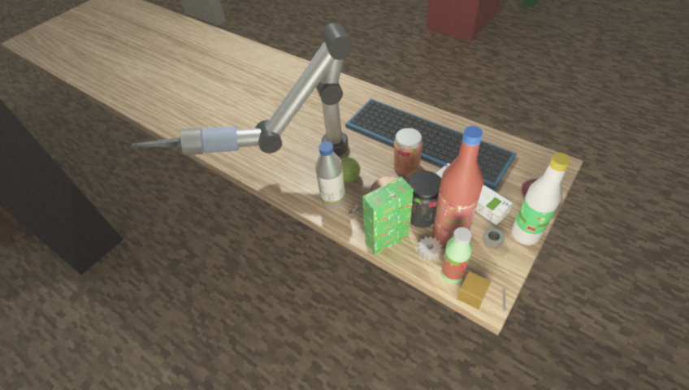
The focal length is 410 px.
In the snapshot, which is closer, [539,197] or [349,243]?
[539,197]

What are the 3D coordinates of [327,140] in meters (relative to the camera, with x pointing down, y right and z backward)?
(-0.142, -0.045, -1.075)

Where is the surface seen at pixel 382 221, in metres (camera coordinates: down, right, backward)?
(0.052, 0.074, -0.810)

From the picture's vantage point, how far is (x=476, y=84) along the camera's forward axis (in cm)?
240.5

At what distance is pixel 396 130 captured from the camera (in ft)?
3.66

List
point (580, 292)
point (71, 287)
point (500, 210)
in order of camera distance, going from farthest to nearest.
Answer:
point (71, 287) → point (580, 292) → point (500, 210)

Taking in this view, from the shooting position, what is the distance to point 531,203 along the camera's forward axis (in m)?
0.80

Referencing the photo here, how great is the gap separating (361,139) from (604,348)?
44.89 inches

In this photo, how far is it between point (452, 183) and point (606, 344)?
1.14 meters

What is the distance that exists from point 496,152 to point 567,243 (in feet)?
3.00

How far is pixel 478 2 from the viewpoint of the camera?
2.49 metres

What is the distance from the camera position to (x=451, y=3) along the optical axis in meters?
2.60

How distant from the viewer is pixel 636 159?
1966 mm

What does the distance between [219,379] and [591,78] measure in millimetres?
2444

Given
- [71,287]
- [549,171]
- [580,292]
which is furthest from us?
[71,287]

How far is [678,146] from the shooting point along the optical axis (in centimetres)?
199.9

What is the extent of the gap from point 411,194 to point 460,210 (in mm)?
95

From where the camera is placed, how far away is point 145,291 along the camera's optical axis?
1.70 m

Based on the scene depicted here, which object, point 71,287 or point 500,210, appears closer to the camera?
point 500,210

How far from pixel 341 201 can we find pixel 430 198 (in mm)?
222

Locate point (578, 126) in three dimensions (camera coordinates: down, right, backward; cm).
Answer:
(-35.3, 120.5, -213.3)

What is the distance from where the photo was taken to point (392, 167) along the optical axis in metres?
1.05

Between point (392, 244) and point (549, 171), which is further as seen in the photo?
point (392, 244)
